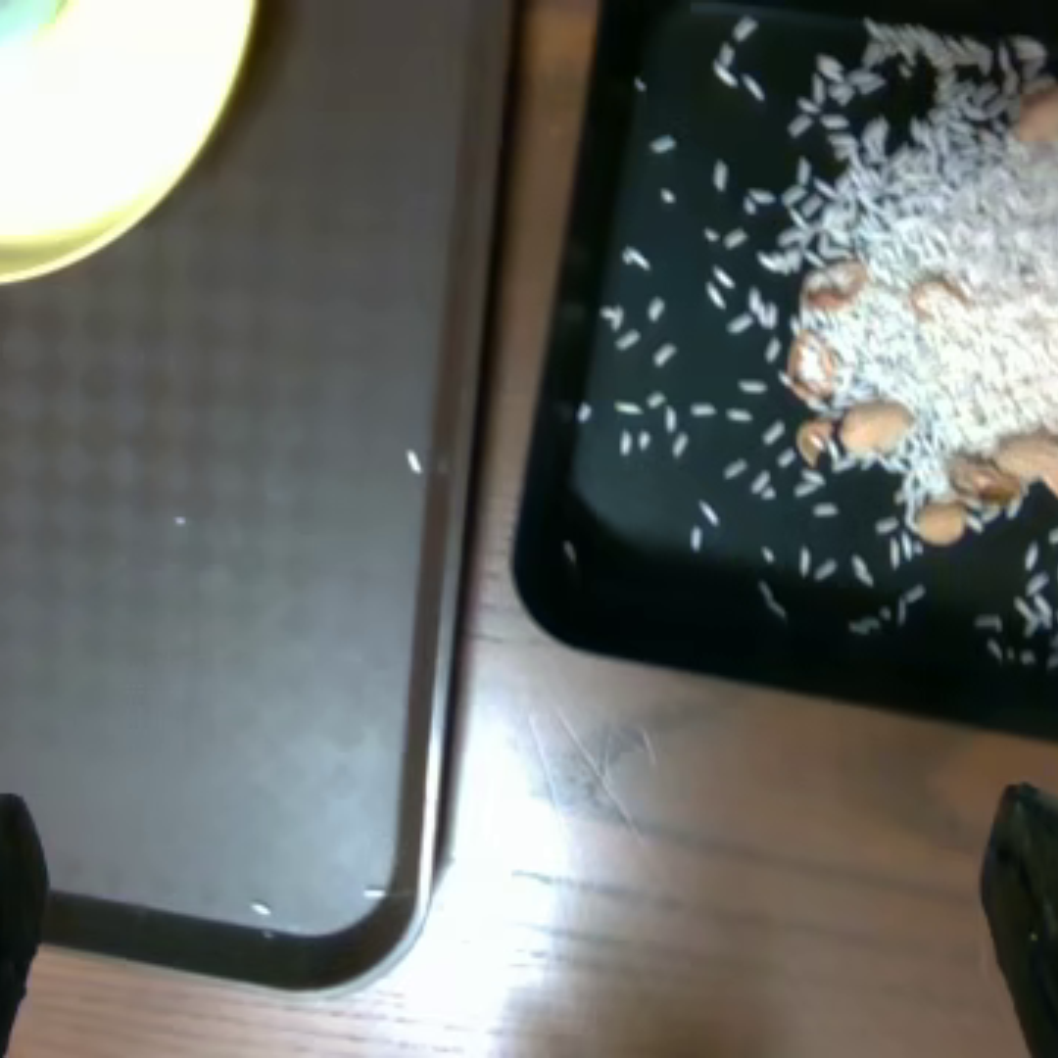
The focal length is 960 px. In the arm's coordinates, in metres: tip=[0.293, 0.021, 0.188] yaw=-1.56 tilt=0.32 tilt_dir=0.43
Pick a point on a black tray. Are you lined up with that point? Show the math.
Black tray: pixel (650, 601)
Going straight down, the gripper lands at: (585, 552)
Error right in the image ~ 0.020 m
Error up in the image ~ -0.014 m
Image right, in the arm's axes = (cos(yaw), sin(yaw)) = (cos(-1.56), sin(-1.56)) = (0.011, -1.000)
Image up, in the arm's axes = (-sin(yaw), cos(yaw)) = (1.000, 0.011)
Move = error right * image right + error up * image up = 0.020 * (0.011, -1.000) + (-0.014) * (1.000, 0.011) = (-0.014, -0.020) m
Target = tip + move = (0.293, 0.021) + (-0.014, -0.020) = (0.279, 0.001) m
Distance to move = sqrt((-0.014)**2 + (-0.020)**2) = 0.024 m
Lined up (within 0.02 m)? 0.024 >= 0.02, so no
